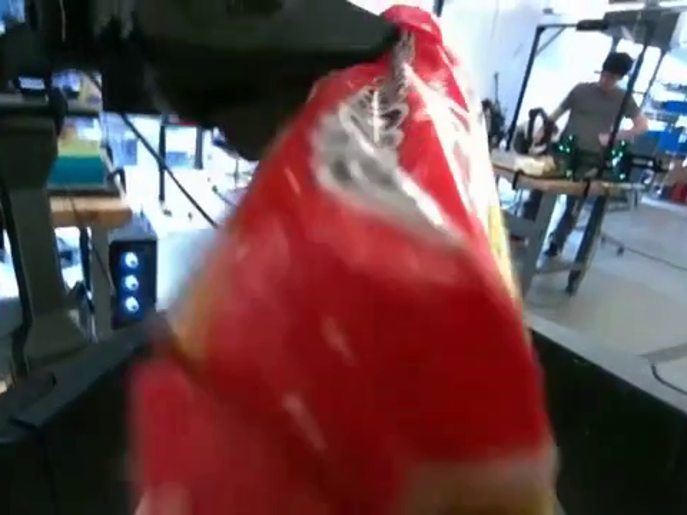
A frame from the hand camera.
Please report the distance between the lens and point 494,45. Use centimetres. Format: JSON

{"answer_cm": 445.8}

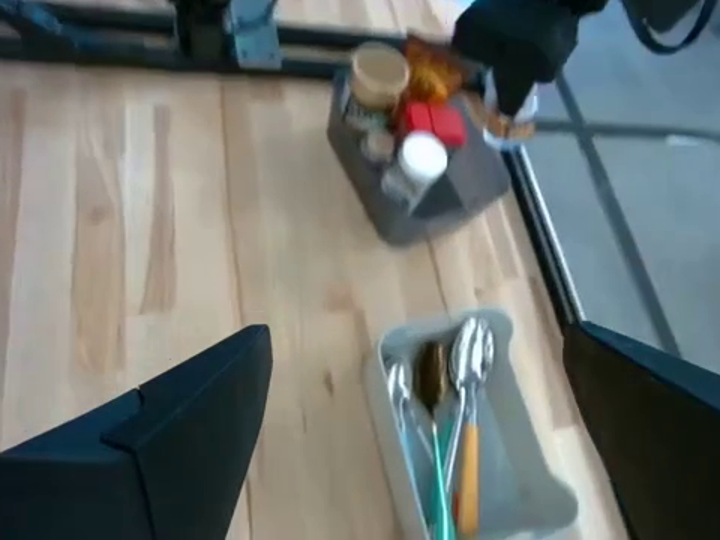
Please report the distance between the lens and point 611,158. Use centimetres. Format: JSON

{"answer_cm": 198.1}

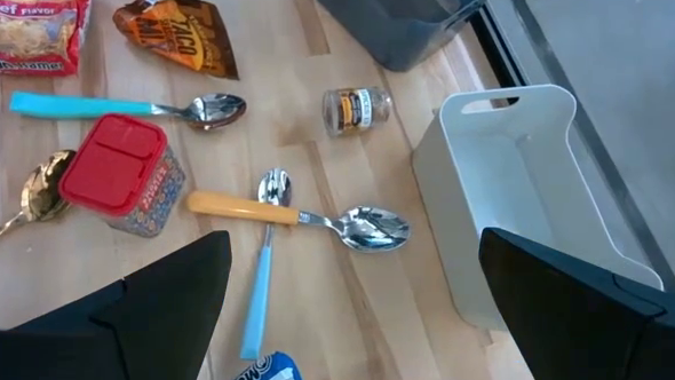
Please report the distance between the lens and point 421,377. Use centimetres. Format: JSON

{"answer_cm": 30.8}

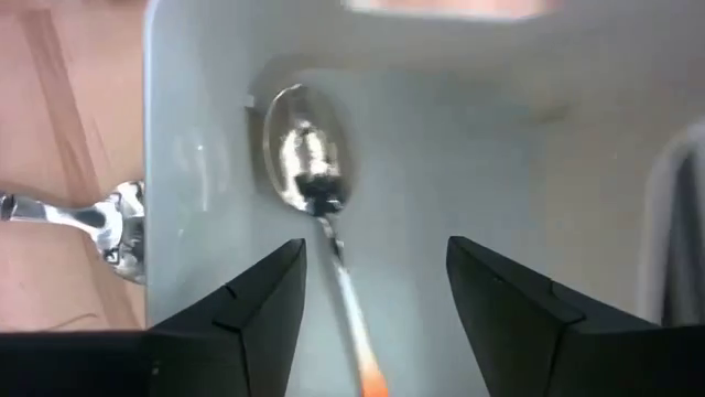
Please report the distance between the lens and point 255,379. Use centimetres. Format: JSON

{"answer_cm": 6.5}

